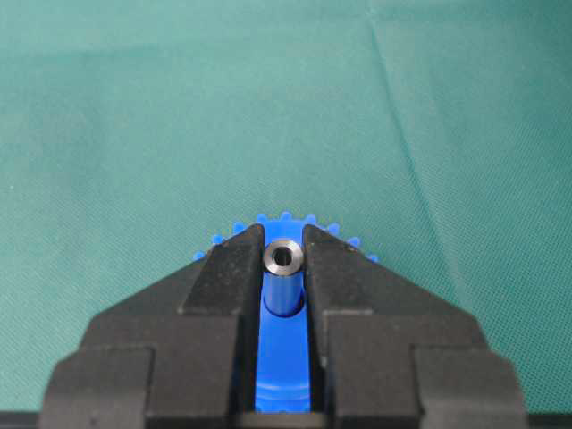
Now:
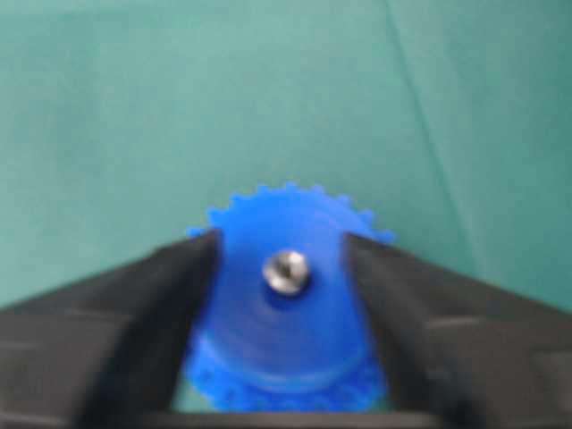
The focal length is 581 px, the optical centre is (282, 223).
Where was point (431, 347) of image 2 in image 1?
on the gripper
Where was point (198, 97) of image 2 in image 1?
[203, 132]
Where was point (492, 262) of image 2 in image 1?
[471, 285]
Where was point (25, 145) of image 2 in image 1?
[42, 174]
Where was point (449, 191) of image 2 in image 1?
[431, 220]
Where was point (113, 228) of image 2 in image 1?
[123, 251]
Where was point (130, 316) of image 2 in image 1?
on the gripper
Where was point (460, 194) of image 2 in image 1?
[442, 223]
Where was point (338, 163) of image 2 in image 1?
[330, 193]
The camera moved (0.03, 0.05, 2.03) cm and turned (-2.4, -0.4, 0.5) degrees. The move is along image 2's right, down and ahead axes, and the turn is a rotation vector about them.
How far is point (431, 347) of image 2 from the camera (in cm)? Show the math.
Match in image 1: it moves with the camera, so can't triangulate
Depth by eye ≈ 10.5 cm
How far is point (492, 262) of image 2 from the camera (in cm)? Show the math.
Match in image 1: (471, 285)
Lens distortion: small
Corrected for the turn = (471, 285) rotated by (2.4, 0.4, -0.5) degrees = (475, 259)
Shift in x = 475 − 492 = -17 px
Pixels from centre = 475 − 282 = 193 px
Depth = (focal length × move right − pixels from centre × move ahead) ÷ shift = (581 × 0.03 − 193 × 2.03) ÷ (-17) = (17.43 − 391.79) ÷ (-17) = -374.36 ÷ (-17) = 22.0 cm
